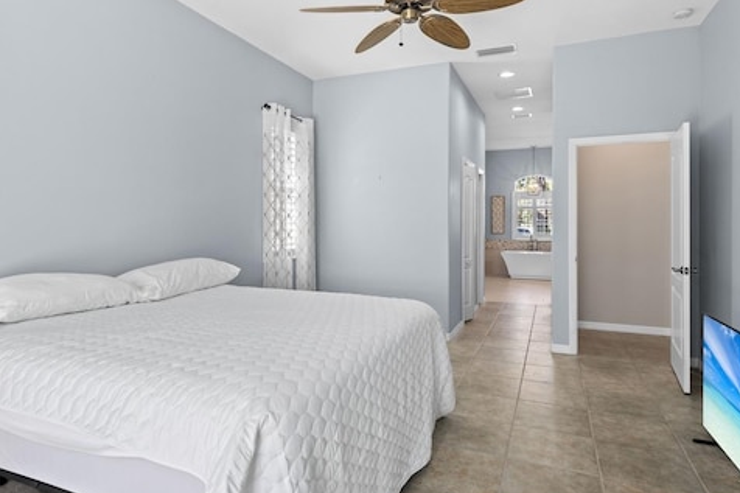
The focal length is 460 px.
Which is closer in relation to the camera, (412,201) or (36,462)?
(36,462)

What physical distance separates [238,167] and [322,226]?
4.88 ft

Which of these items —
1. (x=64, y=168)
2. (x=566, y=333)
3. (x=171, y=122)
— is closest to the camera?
(x=64, y=168)

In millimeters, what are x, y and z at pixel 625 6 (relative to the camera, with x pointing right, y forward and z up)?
(1972, 3543, 1858)

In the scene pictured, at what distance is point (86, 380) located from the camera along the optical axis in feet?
5.00

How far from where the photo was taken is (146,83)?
9.98ft

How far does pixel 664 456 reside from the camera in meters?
2.61

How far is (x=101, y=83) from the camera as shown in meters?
2.73

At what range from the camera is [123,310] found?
2441 millimetres

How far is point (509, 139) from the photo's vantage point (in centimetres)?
942

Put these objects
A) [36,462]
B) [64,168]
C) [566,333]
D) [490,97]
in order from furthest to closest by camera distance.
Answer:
[490,97], [566,333], [64,168], [36,462]

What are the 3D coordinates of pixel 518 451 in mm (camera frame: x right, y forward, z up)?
(802, 2615, -1110)

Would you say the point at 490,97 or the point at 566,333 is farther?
the point at 490,97

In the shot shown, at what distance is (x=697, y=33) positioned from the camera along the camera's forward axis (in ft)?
12.9

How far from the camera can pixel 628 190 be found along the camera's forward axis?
5347mm

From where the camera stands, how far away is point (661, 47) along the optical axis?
159 inches

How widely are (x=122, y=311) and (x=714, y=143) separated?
4.30 m

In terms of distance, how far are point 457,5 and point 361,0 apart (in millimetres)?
1071

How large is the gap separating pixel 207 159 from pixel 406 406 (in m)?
2.51

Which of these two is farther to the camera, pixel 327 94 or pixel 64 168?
pixel 327 94

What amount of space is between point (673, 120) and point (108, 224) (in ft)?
15.0

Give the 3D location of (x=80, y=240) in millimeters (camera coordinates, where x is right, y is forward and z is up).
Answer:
(-1719, 2638, 39)

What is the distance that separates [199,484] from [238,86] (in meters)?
3.41
